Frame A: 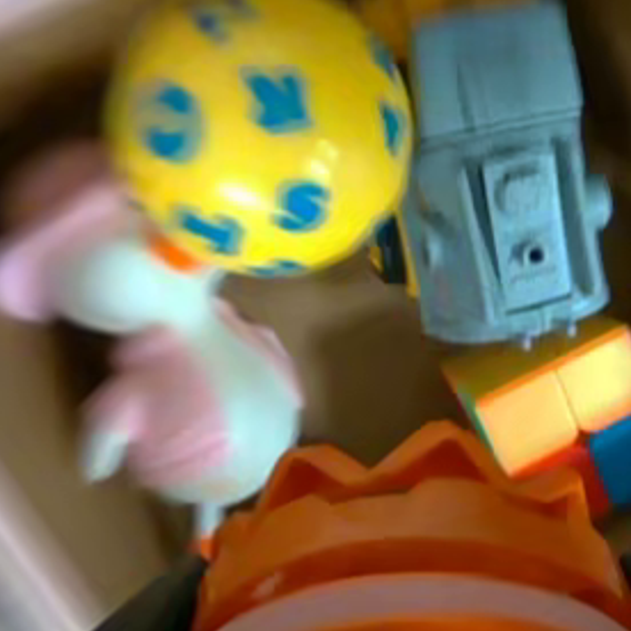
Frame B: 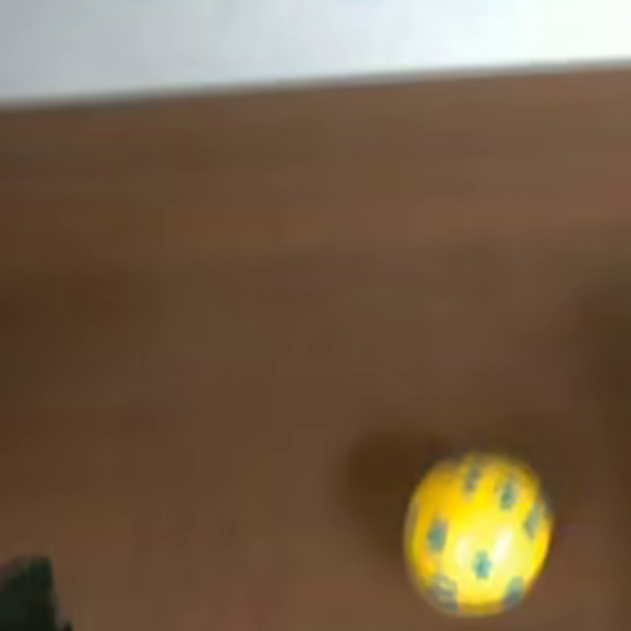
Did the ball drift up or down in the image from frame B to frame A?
up
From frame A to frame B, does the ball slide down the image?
yes
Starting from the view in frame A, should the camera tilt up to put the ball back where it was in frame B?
yes
